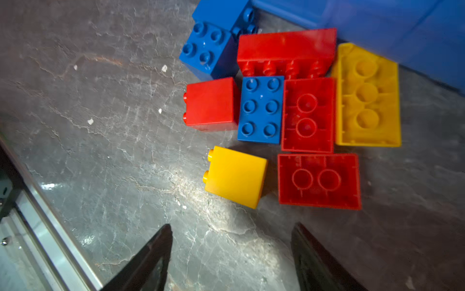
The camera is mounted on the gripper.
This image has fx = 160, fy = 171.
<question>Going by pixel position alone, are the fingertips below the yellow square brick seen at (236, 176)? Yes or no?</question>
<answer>Yes</answer>
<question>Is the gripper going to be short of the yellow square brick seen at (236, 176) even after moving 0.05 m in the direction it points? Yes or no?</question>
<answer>No</answer>
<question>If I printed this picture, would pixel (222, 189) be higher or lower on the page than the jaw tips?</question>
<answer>Higher</answer>
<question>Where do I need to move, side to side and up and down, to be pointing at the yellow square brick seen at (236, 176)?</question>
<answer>Right: 0.004 m and up: 0.018 m</answer>
